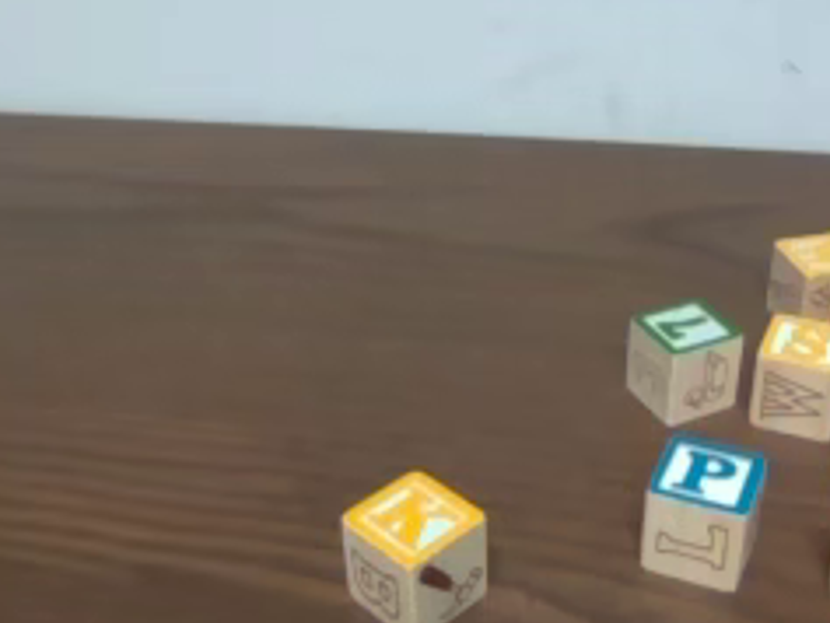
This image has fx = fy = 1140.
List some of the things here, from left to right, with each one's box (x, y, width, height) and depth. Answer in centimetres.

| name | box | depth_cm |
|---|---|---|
| wooden alphabet block | [627, 301, 115, 126] | 38.8 |
| wooden alphabet block | [641, 434, 126, 158] | 32.2 |

